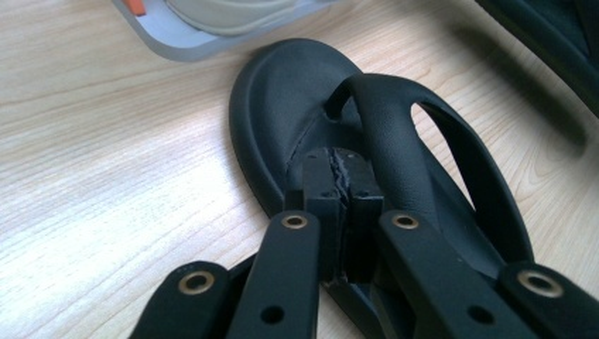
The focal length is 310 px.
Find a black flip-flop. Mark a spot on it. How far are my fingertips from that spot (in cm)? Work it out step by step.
Where the fingertips would meet: pixel (327, 175), depth ≈ 11.2 cm
Black flip-flop: pixel (308, 105), depth ≈ 18.8 cm
Ahead = object depth - fingertip depth = 18.8 - 11.2 = 7.6 cm
Right of the fingertips ≈ -0.4 cm
Down from the fingertips ≈ -4.1 cm
Straight-line distance = √(ahead² + right² + down²) = √(7.6² + (-0.4)² + (-4.1)²) = 8.6 cm
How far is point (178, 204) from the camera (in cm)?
15.7
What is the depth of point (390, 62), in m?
0.253
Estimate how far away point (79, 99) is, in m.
0.158
